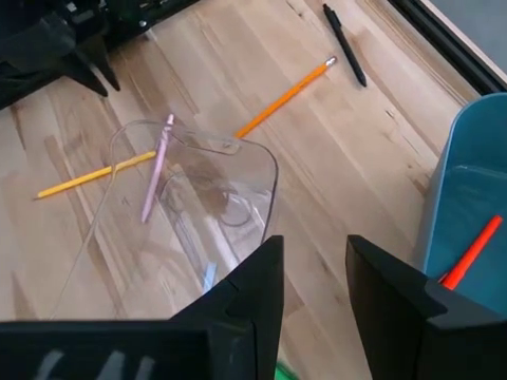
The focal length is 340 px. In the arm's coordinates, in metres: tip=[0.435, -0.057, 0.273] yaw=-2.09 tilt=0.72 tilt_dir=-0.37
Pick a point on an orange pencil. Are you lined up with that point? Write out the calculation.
Orange pencil: pixel (452, 278)
Where the gripper would land, going straight down: (330, 297)
Error right in the image ≈ 0.131 m
Error up in the image ≈ 0.019 m
Image right, in the arm's axes = (cos(yaw), sin(yaw)) = (cos(-2.09), sin(-2.09)) = (-0.496, -0.868)
Image up, in the arm's axes = (-sin(yaw), cos(yaw)) = (0.868, -0.496)
Move = error right × image right + error up × image up = 0.131 × (-0.496, -0.868) + 0.019 × (0.868, -0.496) = (-0.048, -0.123) m
New position = tip + move = (0.435, -0.057) + (-0.048, -0.123) = (0.387, -0.180) m
Length of the move = √((-0.048)² + (-0.123)²) = 0.132 m
Lined up (within 0.02 m)? 0.132 ≥ 0.02, so no
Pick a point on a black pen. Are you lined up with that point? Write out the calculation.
Black pen: pixel (341, 40)
Where the gripper would land, going straight down: (330, 297)
Error right in the image ≈ 0.029 m
Error up in the image ≈ 0.334 m
Image right, in the arm's axes = (cos(yaw), sin(yaw)) = (cos(-2.09), sin(-2.09)) = (-0.496, -0.868)
Image up, in the arm's axes = (-sin(yaw), cos(yaw)) = (0.868, -0.496)
Move = error right × image right + error up × image up = 0.029 × (-0.496, -0.868) + 0.334 × (0.868, -0.496) = (0.276, -0.191) m
New position = tip + move = (0.435, -0.057) + (0.276, -0.191) = (0.711, -0.248) m
Length of the move = √(0.276² + (-0.191)²) = 0.336 m
Lined up (within 0.02 m)? 0.336 ≥ 0.02, so no
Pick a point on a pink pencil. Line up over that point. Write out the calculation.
Pink pencil: pixel (170, 117)
Where the gripper would land, going straight down: (330, 297)
Error right in the image ≈ -0.202 m
Error up in the image ≈ 0.229 m
Image right, in the arm's axes = (cos(yaw), sin(yaw)) = (cos(-2.09), sin(-2.09)) = (-0.496, -0.868)
Image up, in the arm's axes = (-sin(yaw), cos(yaw)) = (0.868, -0.496)
Move = error right × image right + error up × image up = -0.202 × (-0.496, -0.868) + 0.229 × (0.868, -0.496) = (0.299, 0.062) m
New position = tip + move = (0.435, -0.057) + (0.299, 0.062) = (0.734, 0.005) m
Length of the move = √(0.299² + 0.062²) = 0.305 m
Already lined up (within 0.02 m)? 0.305 ≥ 0.02, so no
